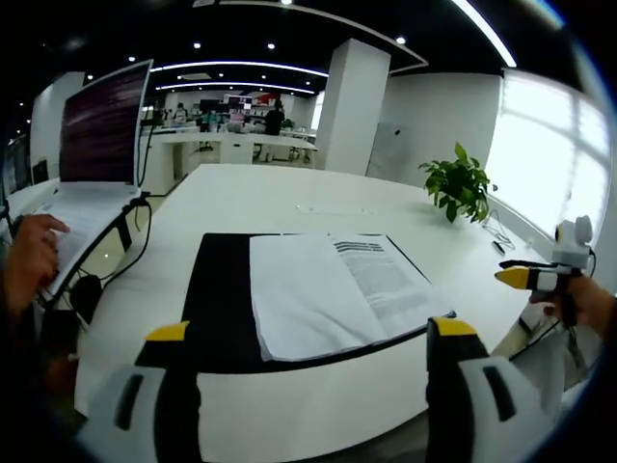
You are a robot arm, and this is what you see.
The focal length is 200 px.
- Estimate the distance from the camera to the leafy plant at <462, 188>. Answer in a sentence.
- From the lens, the leafy plant at <462, 188> is about 680 millimeters away.
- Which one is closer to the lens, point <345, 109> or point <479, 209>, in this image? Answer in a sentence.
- Measured from the camera, the closer of point <345, 109> and point <479, 209> is point <479, 209>.
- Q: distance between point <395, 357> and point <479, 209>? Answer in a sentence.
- The distance of point <395, 357> from point <479, 209> is about 897 millimeters.
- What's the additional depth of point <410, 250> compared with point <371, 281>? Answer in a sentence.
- Point <410, 250> sits deeper in the scene than point <371, 281>, by 150 millimeters.
